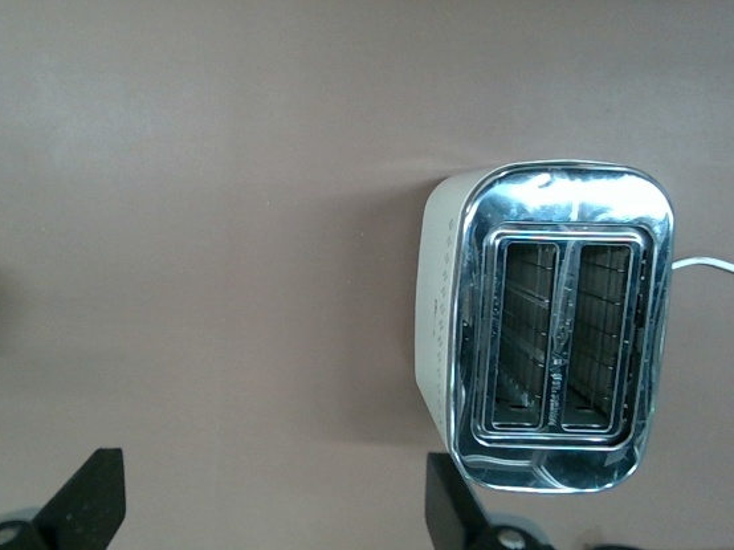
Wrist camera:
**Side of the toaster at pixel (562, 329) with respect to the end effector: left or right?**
Right

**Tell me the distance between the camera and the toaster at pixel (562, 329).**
37.4 cm

